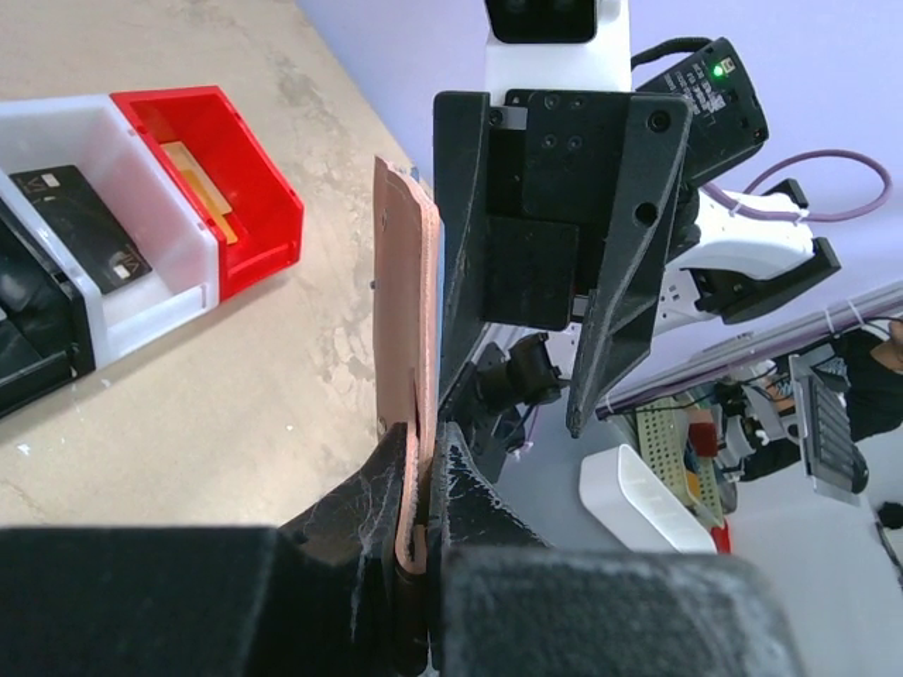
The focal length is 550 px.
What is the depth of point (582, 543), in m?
0.033
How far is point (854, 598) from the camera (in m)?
2.636
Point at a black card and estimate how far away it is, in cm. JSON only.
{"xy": [61, 193], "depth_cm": 44.7}
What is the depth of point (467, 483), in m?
0.099
